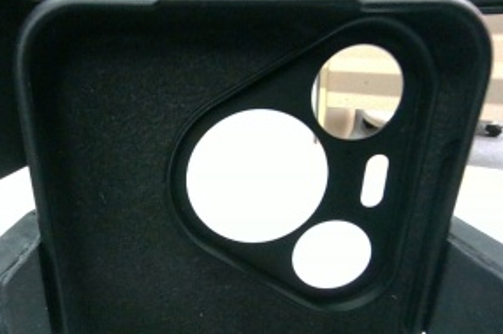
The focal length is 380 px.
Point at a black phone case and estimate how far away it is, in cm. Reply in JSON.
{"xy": [194, 322], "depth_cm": 8.3}
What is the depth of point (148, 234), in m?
0.08
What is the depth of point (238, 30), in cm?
6.4
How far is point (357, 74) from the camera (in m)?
1.35
